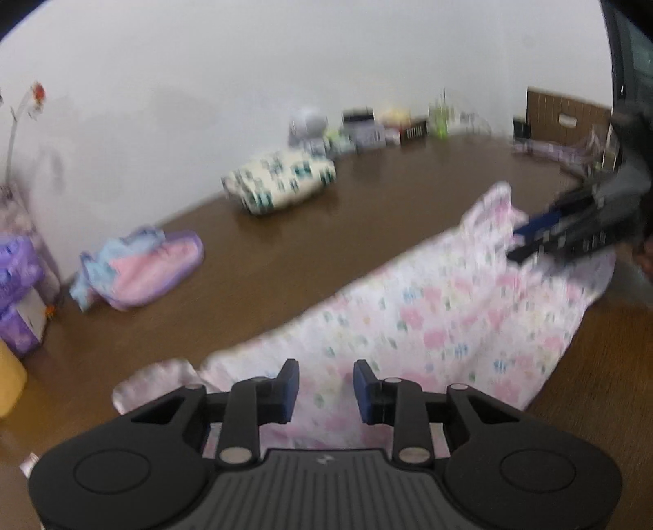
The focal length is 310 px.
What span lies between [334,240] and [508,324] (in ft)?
0.69

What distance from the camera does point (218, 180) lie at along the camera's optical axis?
0.60 meters

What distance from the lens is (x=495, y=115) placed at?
3.604 ft

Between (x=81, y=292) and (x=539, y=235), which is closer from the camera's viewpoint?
(x=539, y=235)

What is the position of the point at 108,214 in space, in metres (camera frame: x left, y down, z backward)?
(0.437, -0.163, -0.479)

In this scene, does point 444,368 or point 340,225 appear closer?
point 444,368

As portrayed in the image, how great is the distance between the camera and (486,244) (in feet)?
0.81

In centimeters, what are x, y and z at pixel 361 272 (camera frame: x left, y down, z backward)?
(-3.3, -2.2, -28.3)

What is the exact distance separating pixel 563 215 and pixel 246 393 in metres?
0.31

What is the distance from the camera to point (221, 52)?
0.46m

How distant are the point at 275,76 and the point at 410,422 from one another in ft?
2.39

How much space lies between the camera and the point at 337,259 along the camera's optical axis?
308 millimetres

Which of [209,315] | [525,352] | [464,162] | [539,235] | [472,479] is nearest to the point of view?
[472,479]

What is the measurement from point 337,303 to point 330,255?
10.1 centimetres

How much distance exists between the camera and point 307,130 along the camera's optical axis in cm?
59.8

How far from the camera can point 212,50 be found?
0.44 m

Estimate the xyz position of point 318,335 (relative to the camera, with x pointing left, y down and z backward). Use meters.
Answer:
(0.005, 0.028, -0.210)

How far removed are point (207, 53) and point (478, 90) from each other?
1109 millimetres

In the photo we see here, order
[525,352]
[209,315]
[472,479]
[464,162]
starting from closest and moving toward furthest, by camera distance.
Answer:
[472,479] < [525,352] < [209,315] < [464,162]

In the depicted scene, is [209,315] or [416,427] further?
[209,315]

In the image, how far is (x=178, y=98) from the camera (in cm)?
46.1

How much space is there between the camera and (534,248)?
0.710 ft

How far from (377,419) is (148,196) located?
2.020ft
